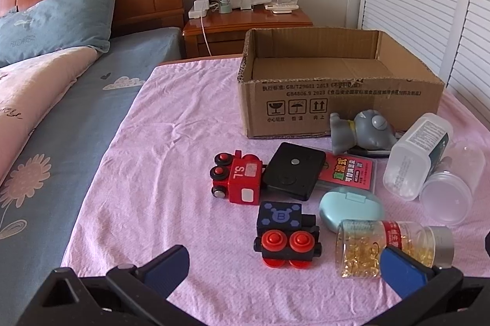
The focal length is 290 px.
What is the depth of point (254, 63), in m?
0.490
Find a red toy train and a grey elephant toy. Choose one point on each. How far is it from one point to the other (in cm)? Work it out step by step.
Red toy train: at (237, 174), depth ≈ 26.8 cm
Grey elephant toy: at (370, 131), depth ≈ 29.1 cm
Gap across the image ≈ 14.0 cm
Depth gap = 29.1 - 26.8 = 2.3 cm
Total distance = √(gap across the image² + depth gap²) = √(14.0² + 2.3²) = 14.2 cm
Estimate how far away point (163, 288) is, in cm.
10.9
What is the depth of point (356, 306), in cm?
20.5
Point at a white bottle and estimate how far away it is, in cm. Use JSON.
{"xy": [418, 151], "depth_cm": 24.5}
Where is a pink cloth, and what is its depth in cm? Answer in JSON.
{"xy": [150, 200], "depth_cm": 28.2}
